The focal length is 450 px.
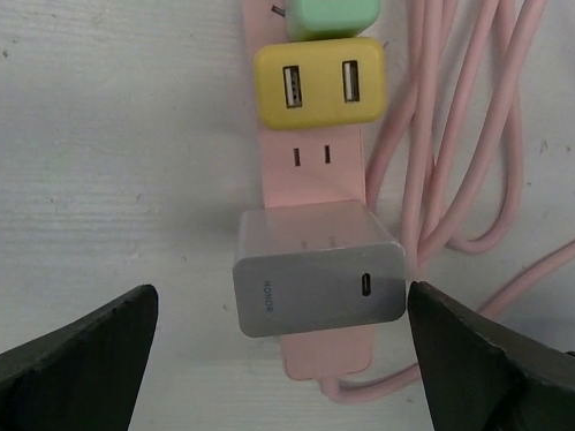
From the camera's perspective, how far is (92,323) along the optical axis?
0.357 feet

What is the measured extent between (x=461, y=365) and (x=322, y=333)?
4.45 inches

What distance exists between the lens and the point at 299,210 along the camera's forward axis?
0.602 ft

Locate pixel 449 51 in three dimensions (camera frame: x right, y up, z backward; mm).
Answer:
(77, 78, -209)

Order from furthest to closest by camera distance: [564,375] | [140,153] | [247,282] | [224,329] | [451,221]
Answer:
[224,329], [140,153], [451,221], [247,282], [564,375]

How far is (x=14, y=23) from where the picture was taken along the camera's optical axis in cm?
18.6

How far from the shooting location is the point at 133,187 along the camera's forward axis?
0.684ft

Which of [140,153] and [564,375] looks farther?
[140,153]

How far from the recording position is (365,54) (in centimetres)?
13.4

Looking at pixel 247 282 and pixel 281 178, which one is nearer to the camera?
pixel 247 282

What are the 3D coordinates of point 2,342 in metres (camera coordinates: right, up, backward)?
(-0.137, -0.061, -0.221)

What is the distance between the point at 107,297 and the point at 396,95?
170 millimetres

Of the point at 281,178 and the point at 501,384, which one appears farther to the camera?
the point at 281,178

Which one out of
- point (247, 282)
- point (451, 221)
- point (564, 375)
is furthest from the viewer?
point (451, 221)

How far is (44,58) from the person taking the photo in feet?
0.62

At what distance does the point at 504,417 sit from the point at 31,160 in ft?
0.67

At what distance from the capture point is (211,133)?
8.12 inches

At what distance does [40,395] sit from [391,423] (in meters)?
0.23

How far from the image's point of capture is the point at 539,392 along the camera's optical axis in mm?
67

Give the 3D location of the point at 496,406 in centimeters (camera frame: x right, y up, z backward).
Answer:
(3.9, -3.6, -8.2)

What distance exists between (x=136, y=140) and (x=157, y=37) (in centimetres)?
4.5

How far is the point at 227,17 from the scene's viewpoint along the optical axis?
0.638 feet

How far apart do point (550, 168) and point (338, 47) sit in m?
0.16
